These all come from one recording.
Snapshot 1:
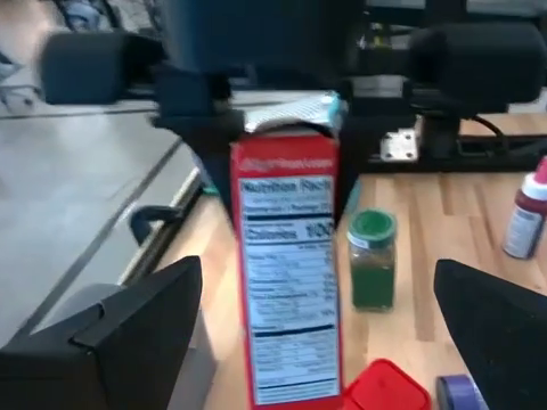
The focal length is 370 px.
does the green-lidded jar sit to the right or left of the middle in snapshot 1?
right

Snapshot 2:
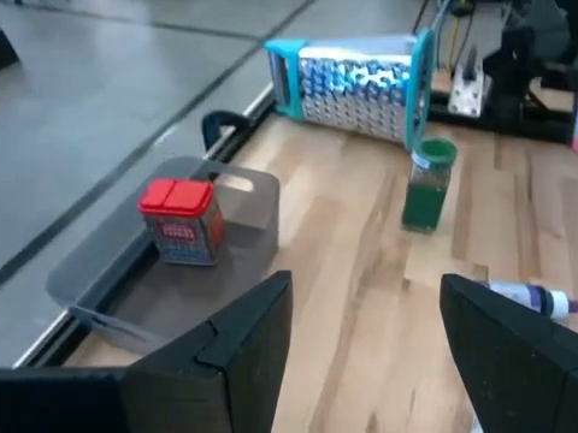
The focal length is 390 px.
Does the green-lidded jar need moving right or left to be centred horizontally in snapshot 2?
left

